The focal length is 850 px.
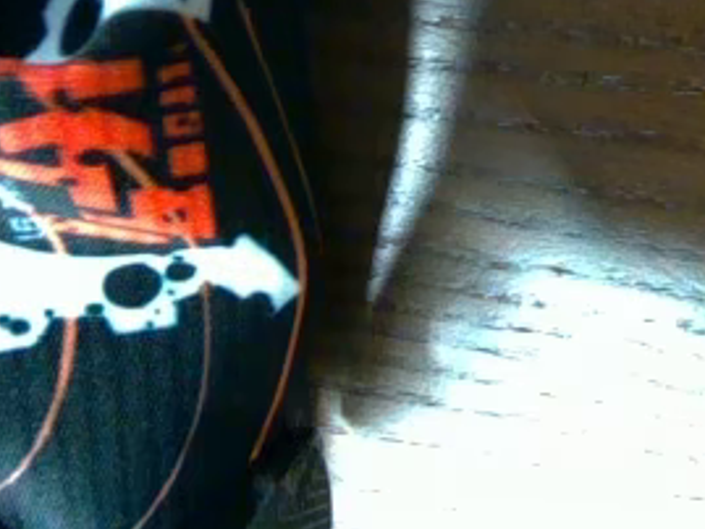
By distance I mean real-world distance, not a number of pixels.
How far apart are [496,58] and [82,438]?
0.049 metres

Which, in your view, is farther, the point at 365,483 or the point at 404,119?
the point at 365,483

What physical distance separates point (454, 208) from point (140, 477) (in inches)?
1.50

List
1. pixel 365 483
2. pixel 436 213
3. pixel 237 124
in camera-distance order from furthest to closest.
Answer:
pixel 365 483 → pixel 436 213 → pixel 237 124

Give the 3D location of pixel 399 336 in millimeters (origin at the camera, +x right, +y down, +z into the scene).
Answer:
(6, 8, 99)

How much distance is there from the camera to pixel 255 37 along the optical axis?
6.5 cm

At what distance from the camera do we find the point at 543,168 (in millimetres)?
82

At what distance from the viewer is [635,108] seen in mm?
76

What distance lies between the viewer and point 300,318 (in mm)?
84

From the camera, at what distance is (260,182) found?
0.071 metres

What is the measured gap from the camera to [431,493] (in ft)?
0.357

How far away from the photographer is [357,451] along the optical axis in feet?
0.359

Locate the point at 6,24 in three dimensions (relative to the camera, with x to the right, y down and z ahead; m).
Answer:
(-0.023, -0.016, 0.061)

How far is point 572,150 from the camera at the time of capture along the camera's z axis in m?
0.080

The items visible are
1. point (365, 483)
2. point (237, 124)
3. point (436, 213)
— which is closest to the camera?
point (237, 124)

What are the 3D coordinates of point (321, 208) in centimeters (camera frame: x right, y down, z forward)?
(-0.3, -0.6, 9.3)

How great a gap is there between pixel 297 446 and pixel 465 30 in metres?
0.045

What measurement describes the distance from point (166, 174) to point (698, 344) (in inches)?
2.18

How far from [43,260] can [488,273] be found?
0.138ft

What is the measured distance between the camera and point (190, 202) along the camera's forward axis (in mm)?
68

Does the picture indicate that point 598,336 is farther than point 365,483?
No

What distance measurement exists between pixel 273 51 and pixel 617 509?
0.067 meters

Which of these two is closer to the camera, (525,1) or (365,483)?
(525,1)
